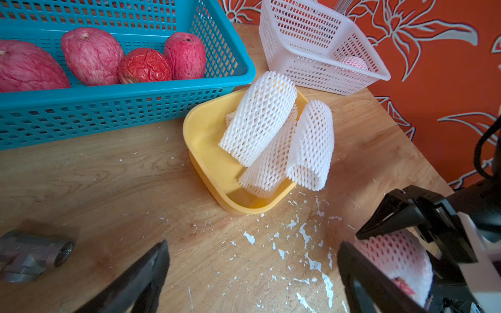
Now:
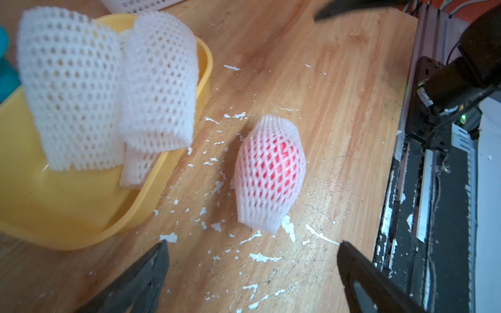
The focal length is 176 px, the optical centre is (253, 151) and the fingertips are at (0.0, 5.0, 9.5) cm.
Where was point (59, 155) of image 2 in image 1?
[232, 141]
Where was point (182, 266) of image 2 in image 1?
[250, 266]
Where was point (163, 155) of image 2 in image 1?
[293, 185]
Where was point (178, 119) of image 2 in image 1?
[321, 168]
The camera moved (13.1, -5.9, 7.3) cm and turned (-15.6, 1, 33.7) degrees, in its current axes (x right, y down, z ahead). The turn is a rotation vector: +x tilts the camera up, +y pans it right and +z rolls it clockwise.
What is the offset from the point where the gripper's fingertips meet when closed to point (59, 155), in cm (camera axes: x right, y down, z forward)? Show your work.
Match in image 1: (232, 141)
Lens distortion: small
Corrected for the turn = (232, 141) rotated by (15.6, -1, -33.7) degrees = (212, 109)
Parallax in x = 212 - 59 = 153 px
Pixels from centre = 212 - 253 = -41 px
Depth = (focal length * move right - pixels from centre * move ahead) / parallax = (176 * 13.1 - (-41) * 7.3) / 153 = (2305.6 - (-299.3)) / 153 = 2604.9 / 153 = 17.0 cm
Right of the camera: about -18.9 cm
Down from the camera: about 0.4 cm
Offset = (right, down, depth) - fingertips = (-18.9, 0.4, 17.0) - (0.0, 5.0, 9.5) = (-18.9, -4.6, 7.5) cm
Would closing now pinch that exact spot? no
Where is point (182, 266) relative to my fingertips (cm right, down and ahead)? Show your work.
Match in image 1: (250, 266)
Lens distortion: small
Corrected for the turn = (250, 266) rotated by (15.6, -1, -33.7) degrees = (292, 195)
Parallax in x = 292 - 182 = 110 px
Pixels from centre = 292 - 253 = 39 px
Depth = (focal length * move right - pixels from centre * move ahead) / parallax = (176 * 13.1 - 39 * 7.3) / 110 = (2305.6 - 284.7) / 110 = 2020.9 / 110 = 18.4 cm
Right of the camera: about -7.5 cm
Down from the camera: about 11.4 cm
Offset = (right, down, depth) - fingertips = (-7.5, 11.4, 18.4) - (0.0, 5.0, 9.5) = (-7.5, 6.4, 8.9) cm
Would closing now pinch that exact spot? no
